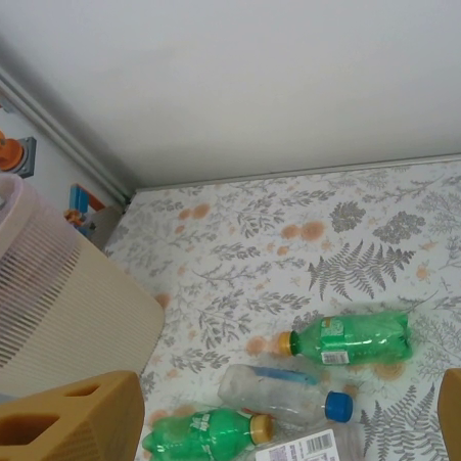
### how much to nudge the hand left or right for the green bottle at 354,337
right: 0.074 m

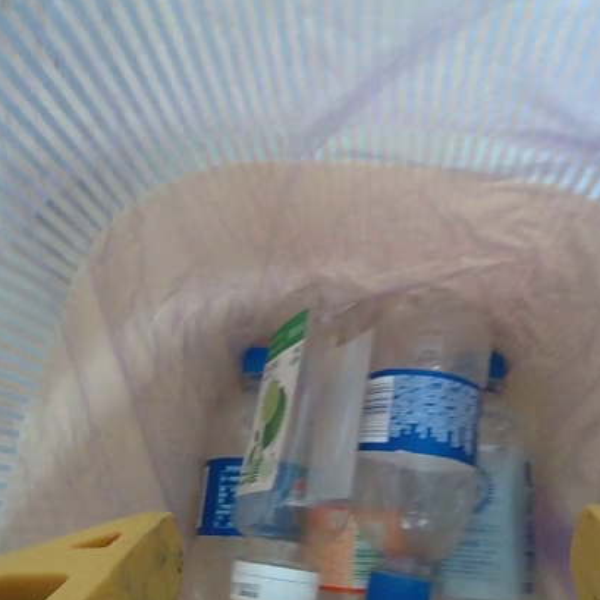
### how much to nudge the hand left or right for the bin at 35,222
left: 0.106 m

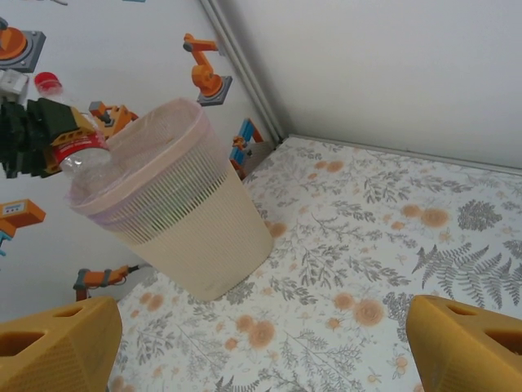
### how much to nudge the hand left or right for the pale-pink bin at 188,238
left: 0.119 m

